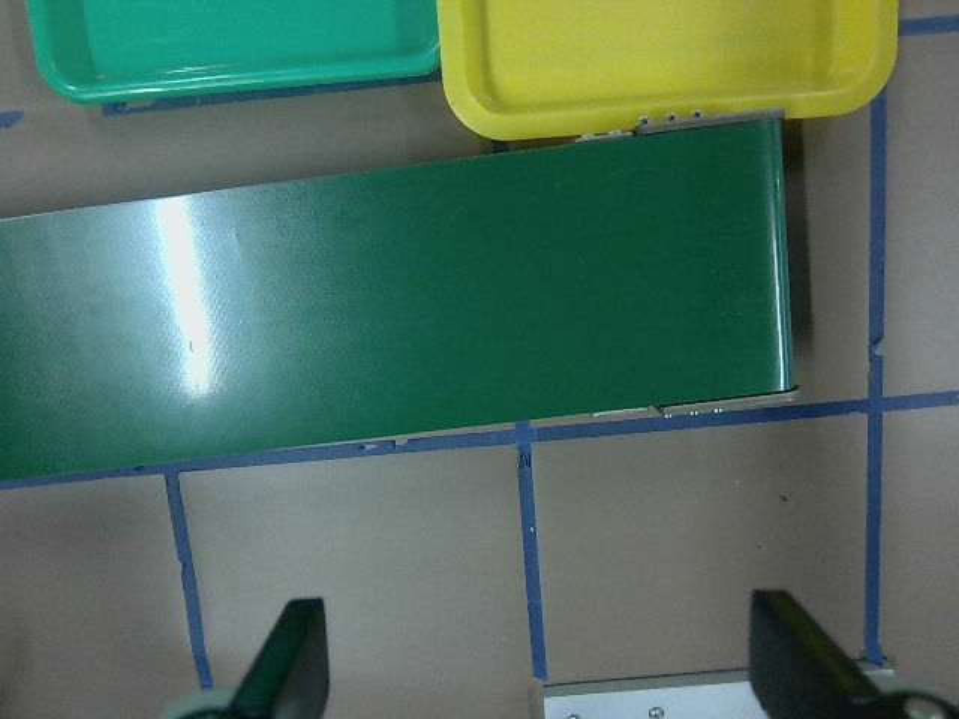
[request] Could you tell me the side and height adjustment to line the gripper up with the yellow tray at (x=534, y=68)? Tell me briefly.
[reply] Approximately 1.9 cm to the right and 20.8 cm up.
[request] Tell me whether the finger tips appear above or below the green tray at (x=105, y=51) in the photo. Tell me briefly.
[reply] The finger tips appear below the green tray at (x=105, y=51) in the photo.
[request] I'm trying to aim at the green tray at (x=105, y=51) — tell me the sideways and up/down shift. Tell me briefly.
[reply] 24.8 cm to the left and 21.9 cm up, then it's aligned.
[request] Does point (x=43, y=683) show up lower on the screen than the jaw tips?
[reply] Yes.
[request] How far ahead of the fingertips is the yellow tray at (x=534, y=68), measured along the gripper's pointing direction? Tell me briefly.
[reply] Around 29.8 cm to go.
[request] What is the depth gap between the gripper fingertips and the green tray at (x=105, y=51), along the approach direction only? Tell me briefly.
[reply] 29.8 cm.
